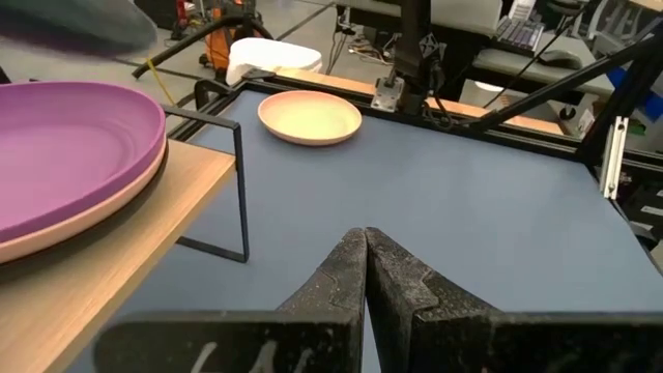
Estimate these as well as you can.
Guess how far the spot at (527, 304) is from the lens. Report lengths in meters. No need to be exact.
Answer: 0.38m.
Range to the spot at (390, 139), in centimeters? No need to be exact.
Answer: 65cm.
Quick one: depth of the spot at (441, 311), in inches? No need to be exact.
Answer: 2in.
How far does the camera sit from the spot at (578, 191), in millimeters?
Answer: 582mm.
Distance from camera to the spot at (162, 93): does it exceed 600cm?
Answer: No.
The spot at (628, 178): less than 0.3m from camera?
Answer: No.
